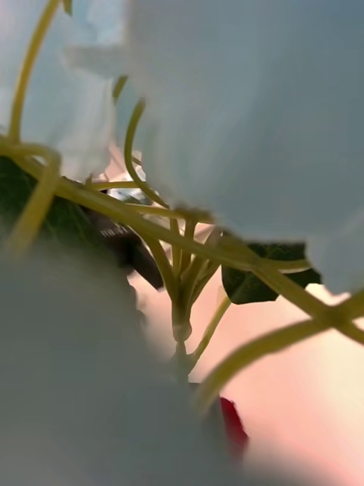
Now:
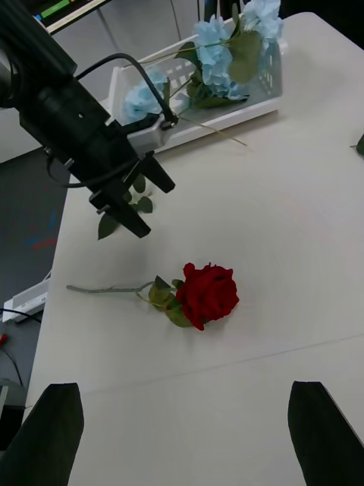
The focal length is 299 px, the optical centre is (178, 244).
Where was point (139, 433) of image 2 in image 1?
out of view
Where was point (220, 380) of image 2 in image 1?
out of view
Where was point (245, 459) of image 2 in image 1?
out of view
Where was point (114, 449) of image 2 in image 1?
out of view
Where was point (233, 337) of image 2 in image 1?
out of view
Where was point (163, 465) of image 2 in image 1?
out of view
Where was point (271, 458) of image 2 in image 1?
out of view
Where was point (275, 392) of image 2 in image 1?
out of view
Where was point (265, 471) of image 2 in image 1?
out of view
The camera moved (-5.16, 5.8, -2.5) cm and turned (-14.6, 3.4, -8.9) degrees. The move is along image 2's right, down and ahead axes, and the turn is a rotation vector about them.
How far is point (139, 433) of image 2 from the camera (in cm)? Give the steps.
Same point in image 1: out of view, so can't triangulate
Depth by eye ≈ 35.5 cm
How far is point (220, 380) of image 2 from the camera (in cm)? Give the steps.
Same point in image 1: out of view, so can't triangulate
Depth by eye ≈ 35.7 cm
